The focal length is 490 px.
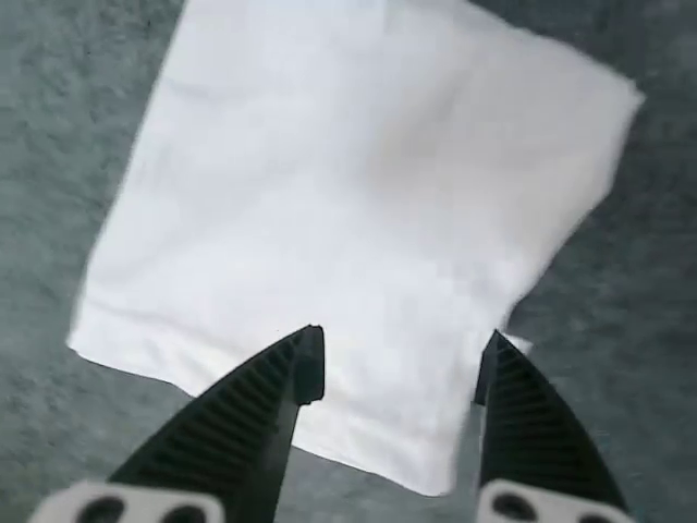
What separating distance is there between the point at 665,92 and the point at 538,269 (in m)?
0.072

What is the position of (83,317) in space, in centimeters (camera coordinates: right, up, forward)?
(-11.7, -2.3, 20.9)

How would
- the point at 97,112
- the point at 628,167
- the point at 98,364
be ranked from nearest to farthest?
the point at 628,167, the point at 97,112, the point at 98,364

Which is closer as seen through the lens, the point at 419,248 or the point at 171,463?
the point at 171,463

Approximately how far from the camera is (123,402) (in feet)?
0.703

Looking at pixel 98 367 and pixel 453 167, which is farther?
pixel 98 367

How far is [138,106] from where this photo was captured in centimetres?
18.9

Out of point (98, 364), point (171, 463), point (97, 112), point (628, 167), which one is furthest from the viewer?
point (98, 364)

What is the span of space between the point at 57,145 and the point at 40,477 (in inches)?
6.01

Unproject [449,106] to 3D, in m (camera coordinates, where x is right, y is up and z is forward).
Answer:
(0.032, 0.055, 0.174)

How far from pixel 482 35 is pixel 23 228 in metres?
0.196

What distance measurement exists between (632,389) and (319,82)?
0.162 m

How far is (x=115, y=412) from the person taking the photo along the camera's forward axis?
0.708 ft

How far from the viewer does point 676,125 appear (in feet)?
0.545

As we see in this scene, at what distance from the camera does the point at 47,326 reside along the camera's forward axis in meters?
0.212

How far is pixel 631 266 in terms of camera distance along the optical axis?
17.7 cm

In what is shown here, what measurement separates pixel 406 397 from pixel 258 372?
101 millimetres

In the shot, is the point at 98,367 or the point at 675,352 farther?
the point at 98,367

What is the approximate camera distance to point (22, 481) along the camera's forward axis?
229mm

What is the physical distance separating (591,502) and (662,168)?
0.444 feet

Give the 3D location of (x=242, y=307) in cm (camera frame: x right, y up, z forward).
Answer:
(-4.7, -1.8, 19.9)

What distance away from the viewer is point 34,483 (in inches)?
9.00

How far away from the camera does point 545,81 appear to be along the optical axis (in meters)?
0.169
